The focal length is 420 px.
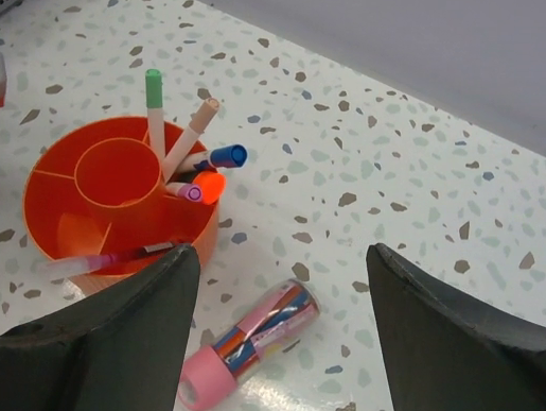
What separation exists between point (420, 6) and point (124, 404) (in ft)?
1.78

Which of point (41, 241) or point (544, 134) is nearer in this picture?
point (41, 241)

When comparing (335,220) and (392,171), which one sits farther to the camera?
(392,171)

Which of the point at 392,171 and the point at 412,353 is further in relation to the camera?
the point at 392,171

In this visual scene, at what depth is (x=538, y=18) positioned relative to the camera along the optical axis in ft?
1.46

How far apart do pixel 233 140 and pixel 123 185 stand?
0.535ft

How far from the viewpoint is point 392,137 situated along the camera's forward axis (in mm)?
515

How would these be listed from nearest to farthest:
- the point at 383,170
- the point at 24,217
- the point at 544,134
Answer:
the point at 24,217 → the point at 383,170 → the point at 544,134

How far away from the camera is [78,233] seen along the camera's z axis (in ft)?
1.22

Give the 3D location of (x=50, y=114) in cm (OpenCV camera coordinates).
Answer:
(-25.2, -10.3, 47.6)

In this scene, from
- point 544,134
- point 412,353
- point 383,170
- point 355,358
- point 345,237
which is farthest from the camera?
point 544,134

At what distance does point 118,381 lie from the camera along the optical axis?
82 millimetres

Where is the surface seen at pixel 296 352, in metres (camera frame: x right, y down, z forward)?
(0.021, 0.132, 0.377)

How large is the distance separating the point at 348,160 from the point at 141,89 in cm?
26.4

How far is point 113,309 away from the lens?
0.288ft

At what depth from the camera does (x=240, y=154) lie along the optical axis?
0.31 meters

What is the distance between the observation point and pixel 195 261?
148 mm

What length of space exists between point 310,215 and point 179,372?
33.0cm

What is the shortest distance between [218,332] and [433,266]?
0.23m

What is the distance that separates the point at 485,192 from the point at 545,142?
144 millimetres

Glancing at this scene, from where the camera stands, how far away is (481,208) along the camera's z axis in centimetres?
47.8

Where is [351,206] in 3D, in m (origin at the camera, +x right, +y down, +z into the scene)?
(0.087, 0.001, 0.460)

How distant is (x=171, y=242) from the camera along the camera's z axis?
368 millimetres
